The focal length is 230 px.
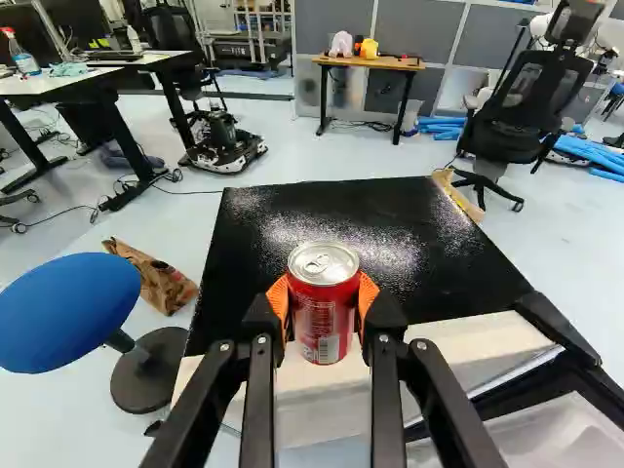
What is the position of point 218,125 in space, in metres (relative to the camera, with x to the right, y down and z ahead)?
(-0.842, -0.988, 1.917)

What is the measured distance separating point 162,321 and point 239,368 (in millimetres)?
1251

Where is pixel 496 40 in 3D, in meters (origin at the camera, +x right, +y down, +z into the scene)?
(1.756, -2.037, 2.238)

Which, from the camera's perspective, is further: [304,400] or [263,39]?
[263,39]

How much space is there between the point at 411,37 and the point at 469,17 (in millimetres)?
537

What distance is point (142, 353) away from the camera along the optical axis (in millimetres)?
813

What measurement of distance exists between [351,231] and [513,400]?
0.358m

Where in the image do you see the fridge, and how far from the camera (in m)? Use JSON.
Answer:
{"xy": [342, 228], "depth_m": 0.409}

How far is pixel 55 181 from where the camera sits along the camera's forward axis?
1945 mm

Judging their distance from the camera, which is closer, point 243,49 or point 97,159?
point 97,159

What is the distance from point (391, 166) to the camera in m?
2.235

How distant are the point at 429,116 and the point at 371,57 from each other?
105.9 centimetres

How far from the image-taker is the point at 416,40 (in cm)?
233.8

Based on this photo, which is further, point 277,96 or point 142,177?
point 277,96

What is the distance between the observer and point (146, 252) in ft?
4.591

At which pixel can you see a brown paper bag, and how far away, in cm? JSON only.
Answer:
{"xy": [154, 277], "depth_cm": 99.2}

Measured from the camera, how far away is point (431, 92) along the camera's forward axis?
263.8 cm

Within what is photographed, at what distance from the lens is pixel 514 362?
0.900 feet

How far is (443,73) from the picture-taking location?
2498 mm
